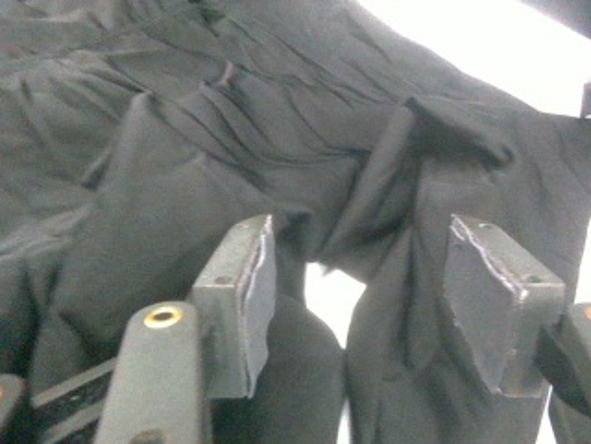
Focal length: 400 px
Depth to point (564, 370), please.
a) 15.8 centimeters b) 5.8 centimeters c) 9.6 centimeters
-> b) 5.8 centimeters
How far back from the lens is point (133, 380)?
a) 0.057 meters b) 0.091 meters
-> a) 0.057 meters
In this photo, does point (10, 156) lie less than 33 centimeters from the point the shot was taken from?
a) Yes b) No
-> a) Yes
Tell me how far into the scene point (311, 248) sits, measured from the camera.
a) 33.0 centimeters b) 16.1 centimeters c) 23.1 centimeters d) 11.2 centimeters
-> b) 16.1 centimeters
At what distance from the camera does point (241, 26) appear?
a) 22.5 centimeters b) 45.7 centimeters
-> a) 22.5 centimeters
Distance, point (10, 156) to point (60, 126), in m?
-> 0.019 meters
